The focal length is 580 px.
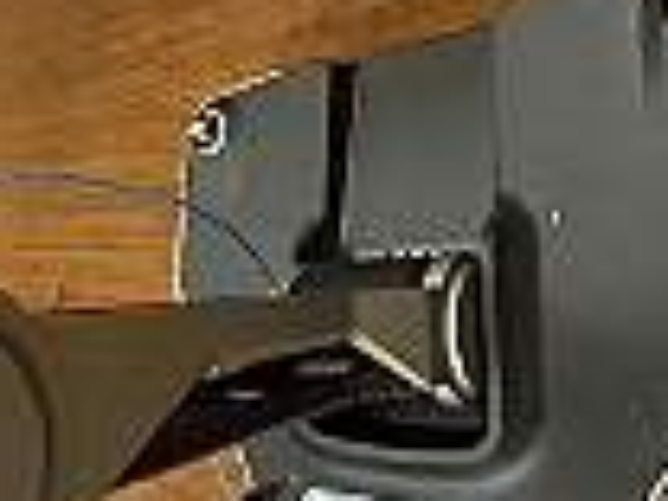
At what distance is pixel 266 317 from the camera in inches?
12.14

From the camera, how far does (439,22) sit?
776mm

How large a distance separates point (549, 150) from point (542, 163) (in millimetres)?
12

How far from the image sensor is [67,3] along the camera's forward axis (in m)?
1.35

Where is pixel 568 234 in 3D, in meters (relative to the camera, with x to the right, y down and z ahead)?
(0.190, -0.013, 0.453)

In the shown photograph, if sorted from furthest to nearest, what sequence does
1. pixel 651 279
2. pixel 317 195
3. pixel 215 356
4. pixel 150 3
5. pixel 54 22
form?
pixel 54 22, pixel 150 3, pixel 317 195, pixel 651 279, pixel 215 356

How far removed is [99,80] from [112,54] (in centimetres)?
6.2

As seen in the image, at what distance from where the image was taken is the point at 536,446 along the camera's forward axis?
17.37 inches

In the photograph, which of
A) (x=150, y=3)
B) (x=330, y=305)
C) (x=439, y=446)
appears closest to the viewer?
(x=330, y=305)

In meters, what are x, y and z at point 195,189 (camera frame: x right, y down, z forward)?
(-0.168, -0.075, 0.739)

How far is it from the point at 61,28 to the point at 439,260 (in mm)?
1253

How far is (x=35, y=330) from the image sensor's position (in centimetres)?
20.1

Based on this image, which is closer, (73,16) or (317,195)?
(317,195)

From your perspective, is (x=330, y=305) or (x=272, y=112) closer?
(x=330, y=305)

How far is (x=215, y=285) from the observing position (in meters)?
0.70

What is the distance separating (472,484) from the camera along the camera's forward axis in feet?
1.52

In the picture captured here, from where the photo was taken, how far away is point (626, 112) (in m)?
0.44

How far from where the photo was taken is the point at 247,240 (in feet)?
2.21

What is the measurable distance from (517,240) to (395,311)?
14.8 centimetres

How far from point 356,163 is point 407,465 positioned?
0.32m

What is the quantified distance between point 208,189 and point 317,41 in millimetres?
334

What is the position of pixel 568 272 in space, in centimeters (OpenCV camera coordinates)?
(18.8, 1.8, 44.8)

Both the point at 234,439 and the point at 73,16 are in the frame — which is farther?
the point at 73,16
